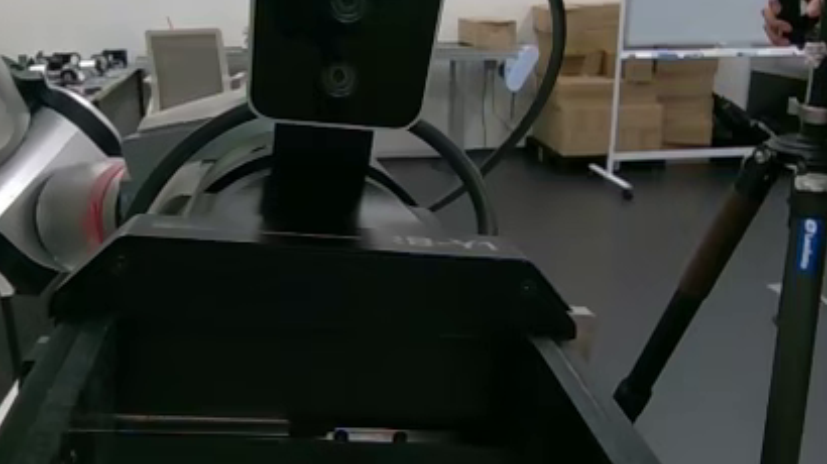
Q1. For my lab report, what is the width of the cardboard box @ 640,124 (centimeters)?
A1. Approx. 24.7 centimeters

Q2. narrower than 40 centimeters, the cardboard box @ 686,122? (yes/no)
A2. Yes

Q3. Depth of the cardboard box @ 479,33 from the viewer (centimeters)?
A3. Approx. 454.7 centimeters

